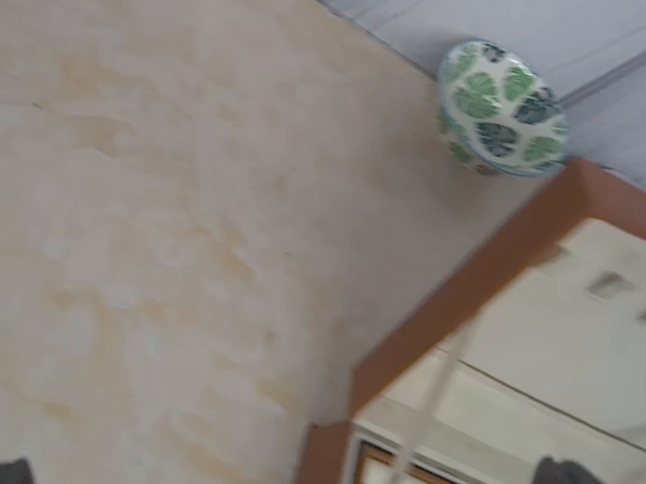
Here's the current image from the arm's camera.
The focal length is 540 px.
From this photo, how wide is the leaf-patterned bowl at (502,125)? About 10.8 cm
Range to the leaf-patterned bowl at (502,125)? About 48.0 cm
